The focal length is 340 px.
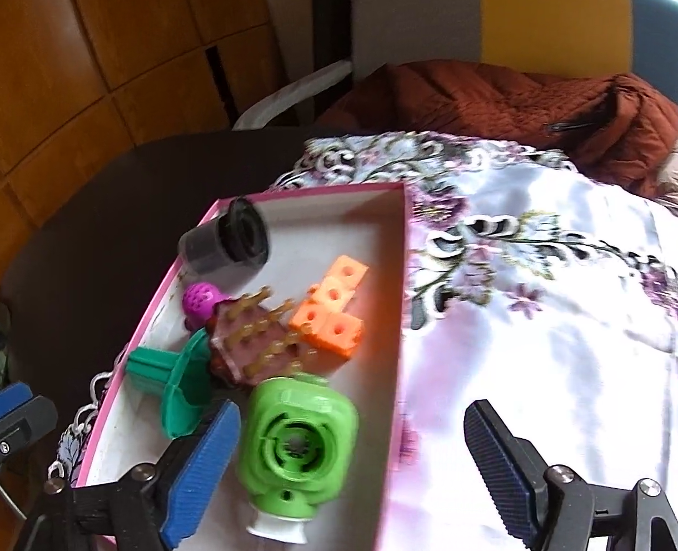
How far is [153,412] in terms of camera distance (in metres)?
0.199

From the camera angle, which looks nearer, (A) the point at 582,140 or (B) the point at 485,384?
(B) the point at 485,384

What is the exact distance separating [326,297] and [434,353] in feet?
0.247

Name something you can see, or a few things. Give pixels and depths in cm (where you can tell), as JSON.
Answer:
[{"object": "teal spool", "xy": [176, 382], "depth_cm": 17.2}, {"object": "brown jacket", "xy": [521, 99], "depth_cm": 51.9}, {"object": "flowered white cloth", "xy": [548, 366], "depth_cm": 17.4}, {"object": "dark cup", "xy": [226, 243], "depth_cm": 24.7}, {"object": "pink-edged white box", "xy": [387, 410]}]

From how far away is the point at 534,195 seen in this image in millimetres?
281

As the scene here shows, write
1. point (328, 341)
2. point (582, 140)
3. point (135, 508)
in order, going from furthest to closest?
point (582, 140) → point (328, 341) → point (135, 508)

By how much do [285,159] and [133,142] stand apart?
74.4cm

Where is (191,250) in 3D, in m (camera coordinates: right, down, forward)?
(-0.118, -0.022, 0.257)

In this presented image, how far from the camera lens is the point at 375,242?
26.7 centimetres

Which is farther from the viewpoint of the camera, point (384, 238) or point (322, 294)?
point (384, 238)

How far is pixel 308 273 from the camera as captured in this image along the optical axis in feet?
0.846

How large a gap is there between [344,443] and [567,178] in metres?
0.349

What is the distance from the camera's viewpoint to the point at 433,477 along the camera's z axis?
0.146m

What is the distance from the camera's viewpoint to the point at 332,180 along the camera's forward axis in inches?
13.66

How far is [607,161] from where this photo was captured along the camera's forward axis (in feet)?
1.331

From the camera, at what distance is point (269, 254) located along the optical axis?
28.2 centimetres

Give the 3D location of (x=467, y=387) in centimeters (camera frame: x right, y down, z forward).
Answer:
(7.3, 6.3, 17.7)
